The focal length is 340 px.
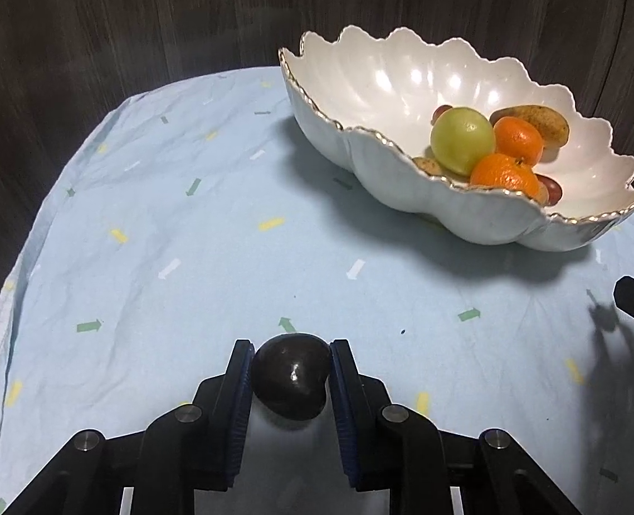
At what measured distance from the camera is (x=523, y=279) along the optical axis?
17.8 cm

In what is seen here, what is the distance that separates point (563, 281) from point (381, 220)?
0.420 ft

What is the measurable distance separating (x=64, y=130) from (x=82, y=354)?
1.158 ft

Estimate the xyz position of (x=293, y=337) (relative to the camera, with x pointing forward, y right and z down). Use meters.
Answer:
(0.115, -0.008, 0.027)

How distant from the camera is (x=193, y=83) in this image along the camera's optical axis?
335 mm

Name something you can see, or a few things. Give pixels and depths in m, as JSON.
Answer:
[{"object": "glossy dark fruit", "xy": [291, 382], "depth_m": 0.103}, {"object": "scalloped white bowl", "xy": [406, 69], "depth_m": 0.302}, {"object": "light-blue cloth", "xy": [161, 230], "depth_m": 0.185}]

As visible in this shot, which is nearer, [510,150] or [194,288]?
[194,288]

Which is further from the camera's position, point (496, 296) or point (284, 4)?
point (284, 4)

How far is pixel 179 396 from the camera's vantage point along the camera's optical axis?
0.416ft

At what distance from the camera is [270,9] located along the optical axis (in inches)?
15.34

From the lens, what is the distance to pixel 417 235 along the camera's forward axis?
197mm

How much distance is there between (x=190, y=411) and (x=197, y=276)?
0.104 m

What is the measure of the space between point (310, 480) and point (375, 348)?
65 mm

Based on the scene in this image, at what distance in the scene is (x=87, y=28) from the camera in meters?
0.262

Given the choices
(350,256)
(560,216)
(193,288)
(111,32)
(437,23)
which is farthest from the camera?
(437,23)

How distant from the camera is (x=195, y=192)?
209 mm

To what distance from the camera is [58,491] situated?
41mm

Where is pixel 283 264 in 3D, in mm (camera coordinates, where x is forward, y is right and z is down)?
(177, -17, 3)
